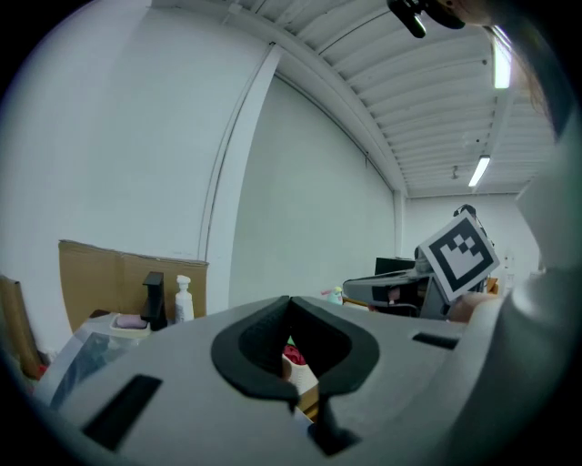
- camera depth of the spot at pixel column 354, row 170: 1.6m
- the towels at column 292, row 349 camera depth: 0.4m
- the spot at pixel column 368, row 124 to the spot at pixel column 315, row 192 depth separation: 0.4m
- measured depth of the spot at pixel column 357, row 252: 1.6m
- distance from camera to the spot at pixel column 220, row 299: 0.5m
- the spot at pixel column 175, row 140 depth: 0.4m
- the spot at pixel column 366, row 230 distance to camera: 1.8m
